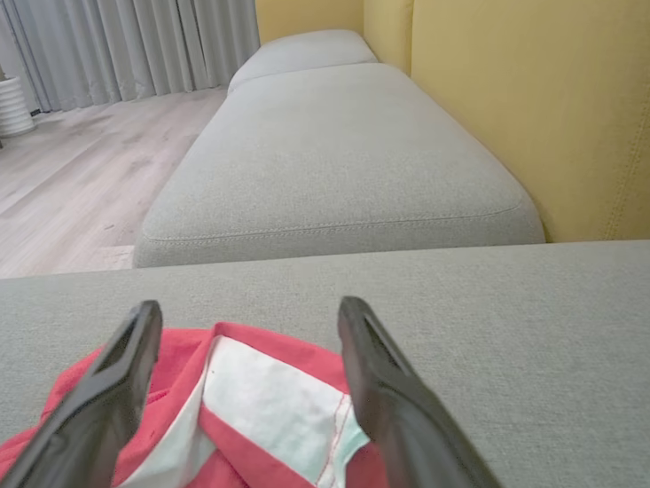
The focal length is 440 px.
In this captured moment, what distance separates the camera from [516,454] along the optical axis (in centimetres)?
23.3

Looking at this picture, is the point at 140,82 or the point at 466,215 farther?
the point at 140,82

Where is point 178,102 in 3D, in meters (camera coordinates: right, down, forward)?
(-1.075, -1.047, 3.175)

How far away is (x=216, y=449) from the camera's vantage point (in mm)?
176

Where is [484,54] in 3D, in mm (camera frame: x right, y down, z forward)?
(274, -331, 853)

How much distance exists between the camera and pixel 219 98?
122.17 inches

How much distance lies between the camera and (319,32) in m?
2.492

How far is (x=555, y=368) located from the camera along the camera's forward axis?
28.6 cm

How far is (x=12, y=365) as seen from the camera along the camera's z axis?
297 millimetres

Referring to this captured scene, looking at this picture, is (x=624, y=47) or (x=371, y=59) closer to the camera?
(x=624, y=47)

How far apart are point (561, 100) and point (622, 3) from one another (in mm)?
125

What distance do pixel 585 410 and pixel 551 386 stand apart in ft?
0.067

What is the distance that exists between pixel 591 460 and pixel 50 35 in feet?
14.032

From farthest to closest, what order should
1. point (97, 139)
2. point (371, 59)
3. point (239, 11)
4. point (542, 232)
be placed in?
1. point (239, 11)
2. point (97, 139)
3. point (371, 59)
4. point (542, 232)

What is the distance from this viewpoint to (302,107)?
99.3 cm

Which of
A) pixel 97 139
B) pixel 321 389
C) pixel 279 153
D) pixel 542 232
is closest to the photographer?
pixel 321 389

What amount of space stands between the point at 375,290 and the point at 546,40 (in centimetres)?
47.2

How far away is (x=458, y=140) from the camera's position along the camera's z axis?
29.81 inches

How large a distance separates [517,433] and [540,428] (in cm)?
1.3

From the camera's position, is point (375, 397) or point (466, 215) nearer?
point (375, 397)

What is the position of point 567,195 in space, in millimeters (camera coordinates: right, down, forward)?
(290, -57, 596)

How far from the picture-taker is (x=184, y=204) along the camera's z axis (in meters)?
0.625

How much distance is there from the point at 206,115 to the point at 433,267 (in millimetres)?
2578
